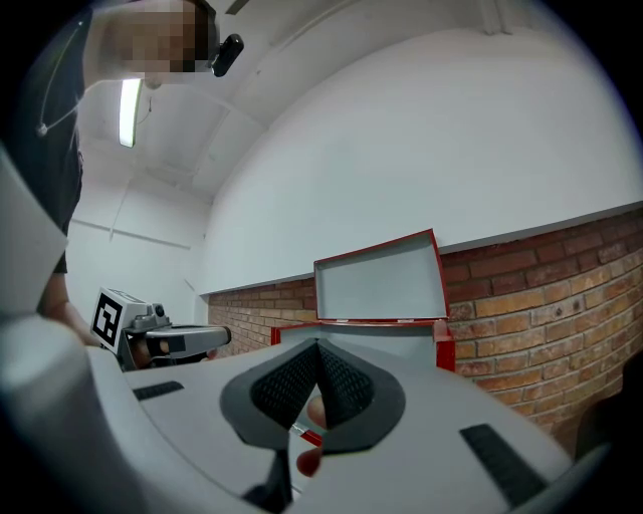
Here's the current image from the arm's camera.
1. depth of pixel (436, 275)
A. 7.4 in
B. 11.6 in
B
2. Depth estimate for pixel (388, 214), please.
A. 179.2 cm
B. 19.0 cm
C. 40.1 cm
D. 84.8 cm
C
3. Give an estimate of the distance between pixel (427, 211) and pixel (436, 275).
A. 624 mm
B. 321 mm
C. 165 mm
C
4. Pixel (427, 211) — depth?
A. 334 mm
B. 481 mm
A
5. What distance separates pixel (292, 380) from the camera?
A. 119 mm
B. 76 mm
B
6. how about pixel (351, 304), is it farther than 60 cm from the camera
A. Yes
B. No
B
